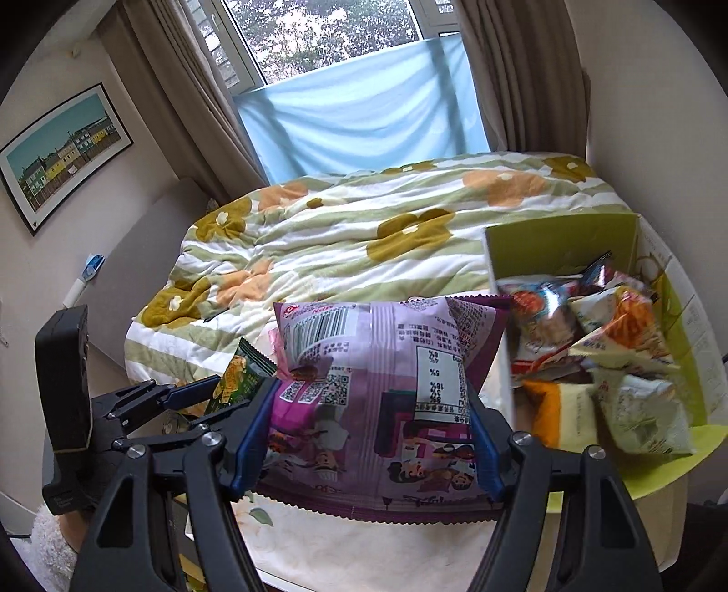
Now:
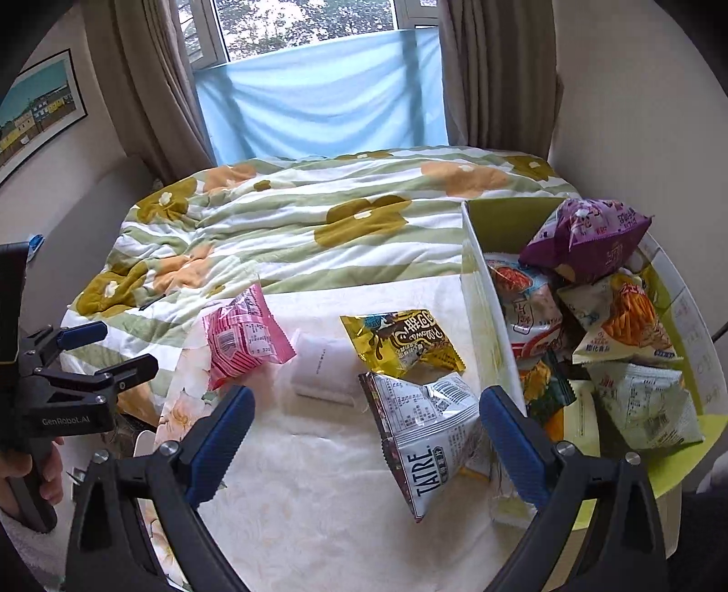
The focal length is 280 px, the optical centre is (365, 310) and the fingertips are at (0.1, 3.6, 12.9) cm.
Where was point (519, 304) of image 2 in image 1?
[531, 327]
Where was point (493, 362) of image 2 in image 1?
[507, 370]
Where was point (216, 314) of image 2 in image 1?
[281, 325]
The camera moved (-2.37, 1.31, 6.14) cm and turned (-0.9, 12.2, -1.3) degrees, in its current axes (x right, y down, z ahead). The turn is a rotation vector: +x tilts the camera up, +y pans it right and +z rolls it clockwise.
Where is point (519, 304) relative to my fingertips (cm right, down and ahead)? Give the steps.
Same point in image 1: (531, 327)
Lens distortion: too large to triangulate
Estimated depth: about 23.8 cm
Right of the camera: about 14.8 cm
Down from the camera: about -0.6 cm
From the fingertips = (right, down, depth) - fingertips = (14.8, -0.6, 23.8) - (0.1, 3.6, 12.9) = (14.7, -4.2, 10.9) cm
If I closed now, would that point be between the fingertips? no
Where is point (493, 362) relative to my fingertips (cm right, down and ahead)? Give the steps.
Same point in image 1: (507, 370)
Lens distortion: noticeable, but triangulation still works here
Corrected for the turn = (507, 370) rotated by (0.9, -12.2, 1.3) degrees = (437, 363)
Parallax in x = 437 - 493 = -56 px
Pixels from centre = 437 - 365 = 72 px
Depth = (focal length * move right - pixels from centre * move ahead) / parallax = (280 * (-2.37) - 72 * 6.14) / (-56) = (-663.6 - 442.08) / (-56) = -1105.68 / (-56) = 19.7 cm
Right of the camera: about 9.8 cm
Down from the camera: about 4.0 cm
From the fingertips = (right, down, depth) - fingertips = (9.8, 4.0, 19.7) - (0.1, 3.6, 12.9) = (9.7, 0.4, 6.8) cm
If I closed now, would that point be between the fingertips? no
